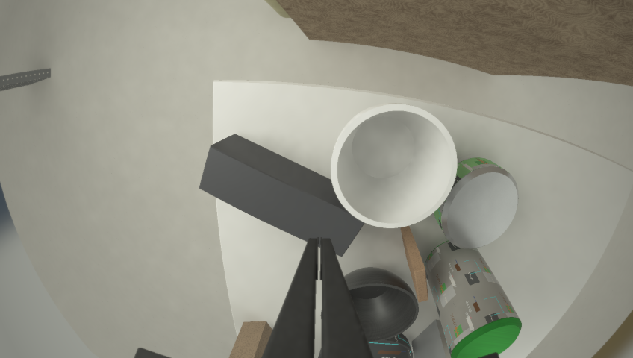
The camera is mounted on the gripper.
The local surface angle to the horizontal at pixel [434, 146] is 81 deg.
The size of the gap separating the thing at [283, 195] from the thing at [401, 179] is 0.6 centimeters.
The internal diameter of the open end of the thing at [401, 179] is 7.8 centimeters.
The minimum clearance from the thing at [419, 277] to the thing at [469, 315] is 1.5 centimeters.
